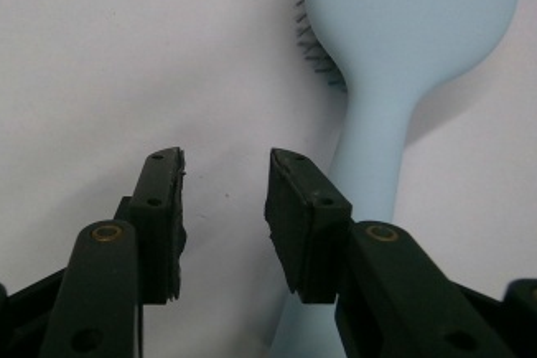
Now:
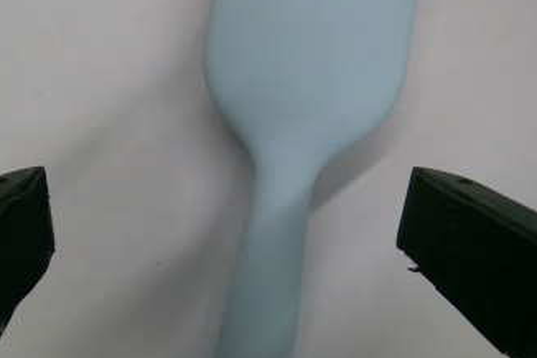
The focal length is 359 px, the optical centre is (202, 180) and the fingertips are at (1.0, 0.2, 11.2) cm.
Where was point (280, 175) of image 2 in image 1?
[381, 101]
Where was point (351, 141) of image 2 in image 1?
[455, 71]
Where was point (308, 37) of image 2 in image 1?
out of view
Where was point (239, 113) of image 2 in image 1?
[344, 37]
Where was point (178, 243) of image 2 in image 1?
[249, 176]
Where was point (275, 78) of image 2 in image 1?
[386, 4]
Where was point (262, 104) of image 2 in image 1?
[370, 30]
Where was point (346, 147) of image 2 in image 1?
[449, 77]
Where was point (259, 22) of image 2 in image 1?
out of view
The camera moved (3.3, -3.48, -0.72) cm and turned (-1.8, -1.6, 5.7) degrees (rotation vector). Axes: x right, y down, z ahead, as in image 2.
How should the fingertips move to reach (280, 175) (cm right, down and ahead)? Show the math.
Same point in image 1: (381, 101)
Lens distortion: small
Corrected for the turn = (381, 101) rotated by (1.8, 1.6, -5.7) degrees = (386, 70)
Disparity in x = 386 - 280 = 106 px
Pixels from centre = 386 - 202 = 184 px
Depth = (focal length * move right - pixels from centre * move ahead) / disparity = (359 * 3.3 - 184 * (-0.72)) / 106 = (1184.7 - (-132.48)) / 106 = 1317.18 / 106 = 12.4 cm
Right of the camera = (x - centre x) * depth / focal length = (280 - 202) * 12.4 / 359 = 2.7 cm
Down from the camera = (y - centre y) * depth / focal length = (175 - 180) * 12.4 / 359 = -0.2 cm
Offset = (right, down, depth) - fingertips = (2.7, -0.2, 12.4) - (1.0, 0.2, 11.2) = (1.7, -0.4, 1.2) cm
Would closing now pinch that exact spot? maybe
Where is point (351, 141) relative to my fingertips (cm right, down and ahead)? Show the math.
Same point in image 1: (455, 71)
Lens distortion: small
Corrected for the turn = (455, 71) rotated by (1.8, 1.6, -5.7) degrees = (460, 30)
Disparity in y = 30 - 141 = -111 px
Pixels from centre = 30 - 180 = -150 px
Depth = (focal length * move down - pixels from centre * move ahead) / disparity = (359 * (-3.48) - (-150) * (-0.72)) / (-111) = (-1249.32 - 108) / (-111) = -1357.32 / (-111) = 12.2 cm
Right of the camera = (x - centre x) * depth / focal length = (351 - 202) * 12.2 / 359 = 5.1 cm
Down from the camera = (y - centre y) * depth / focal length = (141 - 180) * 12.2 / 359 = -1.3 cm
Offset = (right, down, depth) - fingertips = (5.1, -1.3, 12.2) - (1.0, 0.2, 11.2) = (4.1, -1.5, 1.0) cm
Would closing now pinch that exact spot? no
